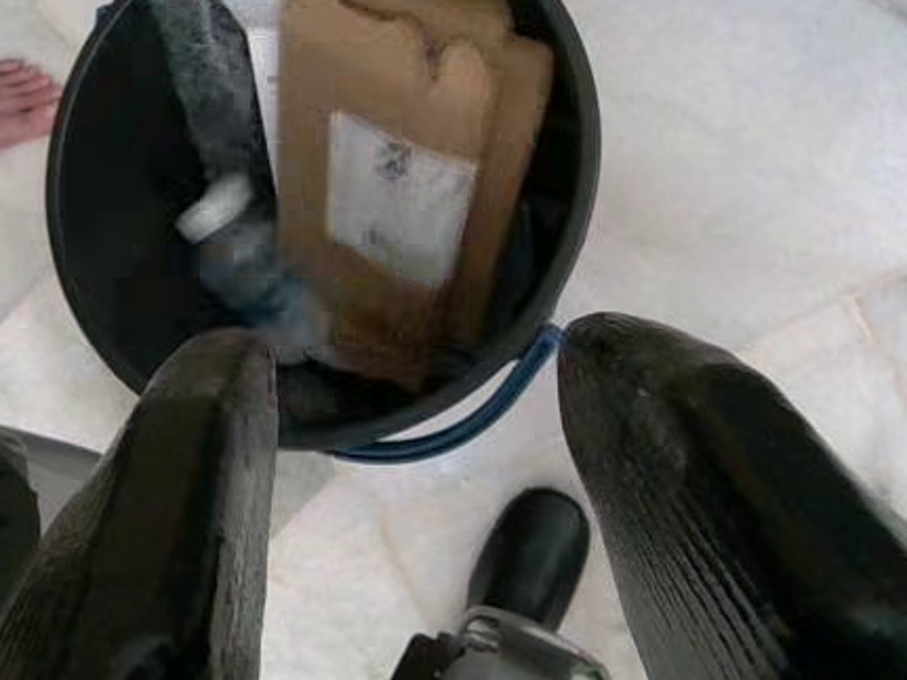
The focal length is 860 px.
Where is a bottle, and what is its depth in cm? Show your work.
Location: (243, 268)
Opposite edges: (204, 196), (301, 359)
Span in pixels = sqrt((301 - 204)^2 + (359 - 196)^2) = 190 px
Real span ≈ 13.0 cm
Depth = focal length * real span / span in pixels = 860 * 13.0 / 190 = 58.8 cm
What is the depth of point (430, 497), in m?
0.678
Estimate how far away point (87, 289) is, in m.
0.465
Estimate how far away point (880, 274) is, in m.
0.612
